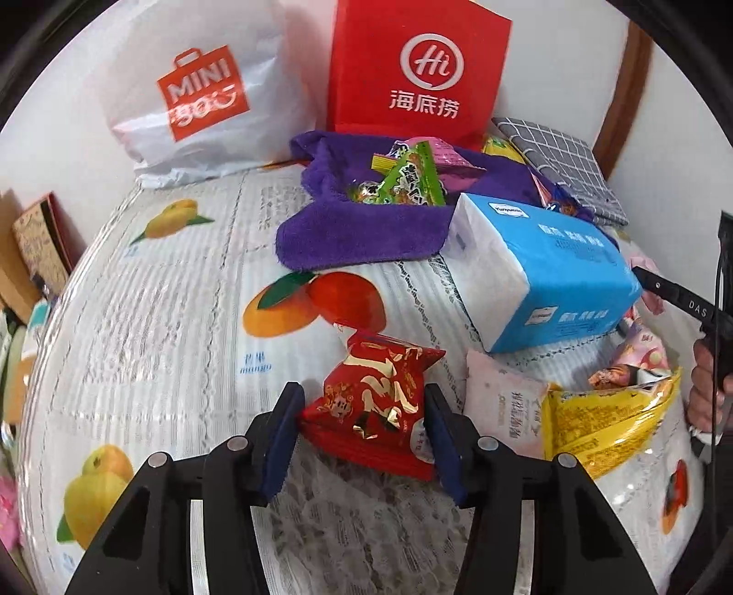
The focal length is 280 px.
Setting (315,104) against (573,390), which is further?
(315,104)

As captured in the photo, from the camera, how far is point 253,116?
22.7 centimetres

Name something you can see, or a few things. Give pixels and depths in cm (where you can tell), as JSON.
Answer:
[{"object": "red paper bag", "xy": [412, 68]}, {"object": "pale pink packet", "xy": [500, 402], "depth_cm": 11.6}, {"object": "fruit-print tablecloth", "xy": [161, 320], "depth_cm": 14.2}, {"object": "green packet", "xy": [408, 180], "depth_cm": 18.8}, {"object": "blue tissue pack", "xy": [549, 275], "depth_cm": 11.8}, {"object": "yellow packet", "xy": [604, 426]}]

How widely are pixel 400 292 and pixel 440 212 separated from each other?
0.209ft

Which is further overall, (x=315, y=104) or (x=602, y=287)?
(x=315, y=104)

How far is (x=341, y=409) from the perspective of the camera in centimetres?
9.8

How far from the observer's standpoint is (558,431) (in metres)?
0.104

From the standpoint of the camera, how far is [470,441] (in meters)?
0.077

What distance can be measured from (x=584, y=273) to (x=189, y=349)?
227 mm

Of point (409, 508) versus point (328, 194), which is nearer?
point (409, 508)

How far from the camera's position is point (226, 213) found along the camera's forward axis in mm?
218

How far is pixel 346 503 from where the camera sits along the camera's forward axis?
96 mm

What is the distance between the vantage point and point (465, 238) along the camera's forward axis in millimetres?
165

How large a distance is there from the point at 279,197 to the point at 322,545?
25.7 cm

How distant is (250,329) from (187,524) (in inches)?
4.27

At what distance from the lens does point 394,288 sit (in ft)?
0.582

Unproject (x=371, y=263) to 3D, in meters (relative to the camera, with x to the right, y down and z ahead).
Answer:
(0.007, -0.037, 0.191)

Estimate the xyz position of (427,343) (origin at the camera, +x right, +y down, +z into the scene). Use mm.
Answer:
(37, 14, 154)
